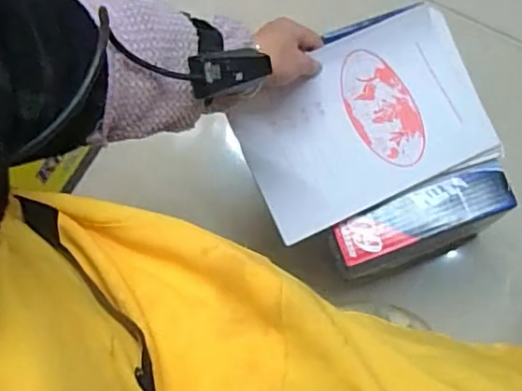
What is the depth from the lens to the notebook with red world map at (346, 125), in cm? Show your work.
Edges: (247, 167), (468, 71)
Real size parallel to the image plane ≈ 26.8 cm
Size in the image = √((468 − 247)² + (167 − 71)²) = 241 px
Focal length ≈ 570 px
Distance = focal length × real size ÷ size in the image = 570 × 26.8 ÷ 241 = 63.4 cm
